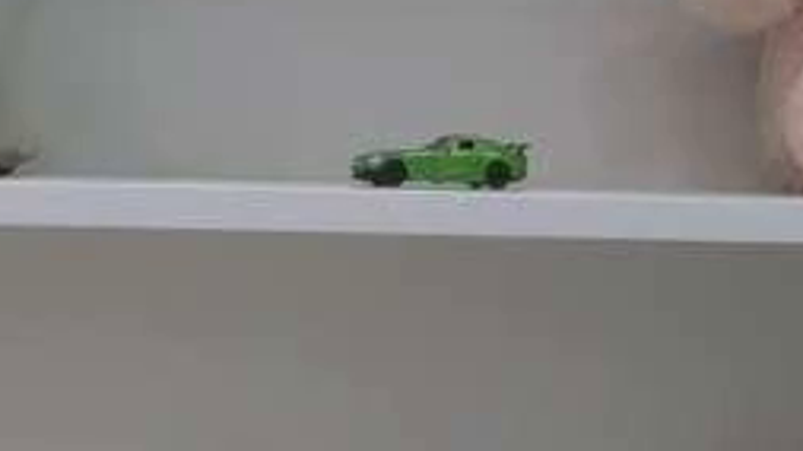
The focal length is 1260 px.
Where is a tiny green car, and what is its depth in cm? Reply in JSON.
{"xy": [449, 163], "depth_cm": 57.3}
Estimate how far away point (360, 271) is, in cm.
76.1
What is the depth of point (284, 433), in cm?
77.0
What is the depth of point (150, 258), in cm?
75.8
